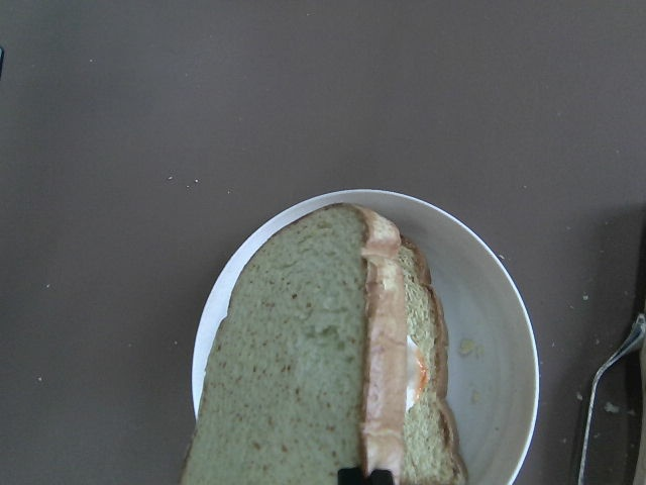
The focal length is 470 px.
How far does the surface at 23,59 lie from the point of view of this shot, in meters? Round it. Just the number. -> 0.53
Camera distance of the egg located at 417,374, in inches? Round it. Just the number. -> 9
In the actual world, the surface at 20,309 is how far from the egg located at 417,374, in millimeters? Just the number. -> 376
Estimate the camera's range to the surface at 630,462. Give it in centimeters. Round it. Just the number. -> 22
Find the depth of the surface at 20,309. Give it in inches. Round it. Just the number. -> 17
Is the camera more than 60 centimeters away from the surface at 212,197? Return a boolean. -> False
